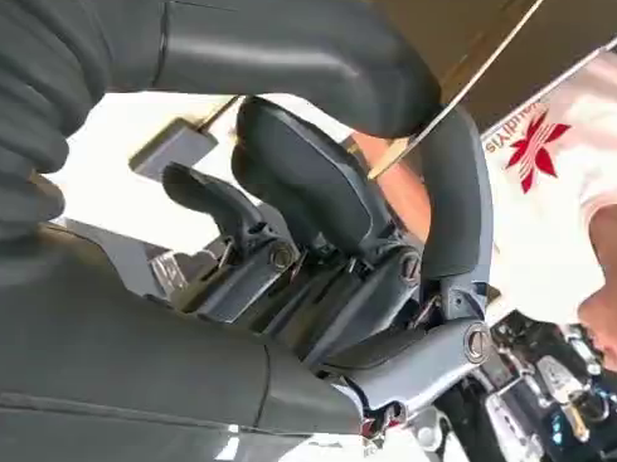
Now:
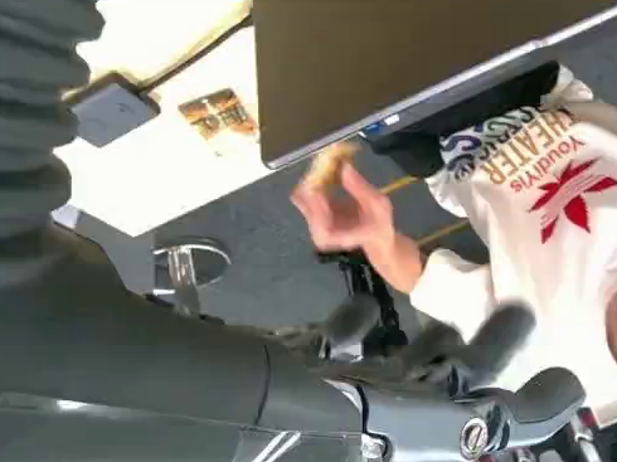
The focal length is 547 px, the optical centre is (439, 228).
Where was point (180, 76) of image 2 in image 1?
[228, 111]
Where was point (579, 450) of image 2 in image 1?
[571, 348]
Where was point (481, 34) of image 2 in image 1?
[551, 51]
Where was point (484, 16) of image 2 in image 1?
[546, 36]
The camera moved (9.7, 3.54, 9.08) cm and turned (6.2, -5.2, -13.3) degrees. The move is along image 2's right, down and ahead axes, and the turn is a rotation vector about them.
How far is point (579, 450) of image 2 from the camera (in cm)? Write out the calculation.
Match in image 1: (571, 348)
Lens distortion: small
Corrected for the turn = (571, 348) rotated by (-6.2, 5.2, 13.3) degrees = (589, 450)
Parallax in x = 589 − 579 = 10 px
Pixels from centre = 589 − 439 = 150 px
Depth = (focal length × move right − pixels from centre × move ahead) ÷ parallax = (547 × 9.7 − 150 × 9.08) ÷ 10 = (5305.9 − 1362) ÷ 10 = 3943.9 ÷ 10 = 394.4 cm
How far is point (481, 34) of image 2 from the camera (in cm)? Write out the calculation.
Match in image 1: (551, 51)
Lens distortion: small
Corrected for the turn = (551, 51) rotated by (-6.2, 5.2, 13.3) degrees = (631, 146)
Parallax in x = 631 − 481 = 150 px
Pixels from centre = 631 − 439 = 192 px
Depth = (focal length × move right − pixels from centre × move ahead) ÷ parallax = (547 × 9.7 − 192 × 9.08) ÷ 150 = (5305.9 − 1743.36) ÷ 150 = 3562.54 ÷ 150 = 23.8 cm
